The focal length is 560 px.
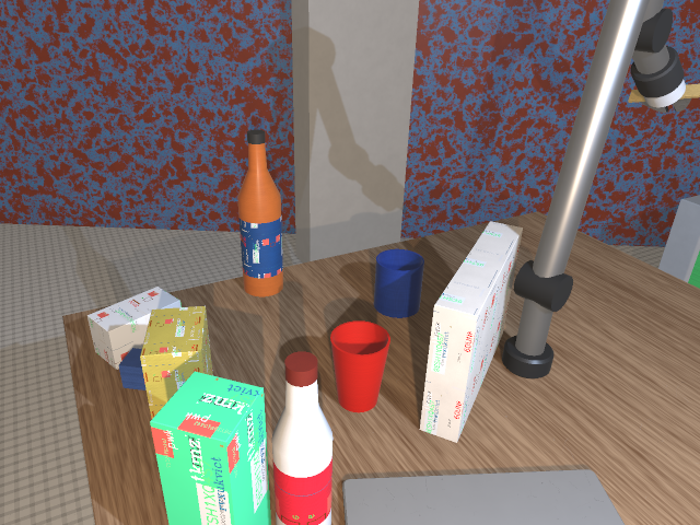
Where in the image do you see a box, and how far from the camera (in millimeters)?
(468, 329), 652 millimeters

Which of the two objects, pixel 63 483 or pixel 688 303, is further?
pixel 63 483

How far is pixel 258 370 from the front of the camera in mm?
853

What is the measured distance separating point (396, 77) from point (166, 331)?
2.33 meters

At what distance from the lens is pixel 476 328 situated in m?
0.65

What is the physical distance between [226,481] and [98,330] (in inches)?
17.91

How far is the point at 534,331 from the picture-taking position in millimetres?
828

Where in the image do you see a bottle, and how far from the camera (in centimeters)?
[260, 223], 97.3 centimeters

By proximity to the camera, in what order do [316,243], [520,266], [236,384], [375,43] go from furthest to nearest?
[316,243]
[375,43]
[520,266]
[236,384]

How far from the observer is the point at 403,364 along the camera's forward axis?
0.88 metres

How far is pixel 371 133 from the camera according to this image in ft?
9.16

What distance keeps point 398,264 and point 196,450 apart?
2.041 ft

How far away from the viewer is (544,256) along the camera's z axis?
0.78 meters

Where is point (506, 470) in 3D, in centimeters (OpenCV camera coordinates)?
(19.6, 26.0, 69.4)

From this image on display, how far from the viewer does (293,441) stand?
52.2 cm

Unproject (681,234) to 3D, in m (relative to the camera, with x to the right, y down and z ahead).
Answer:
(1.209, -0.102, 2.025)

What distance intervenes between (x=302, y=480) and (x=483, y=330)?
311 mm

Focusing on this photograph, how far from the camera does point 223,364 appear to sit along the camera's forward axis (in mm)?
862

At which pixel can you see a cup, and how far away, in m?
(359, 369), 0.730 m

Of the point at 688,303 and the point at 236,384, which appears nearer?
the point at 236,384
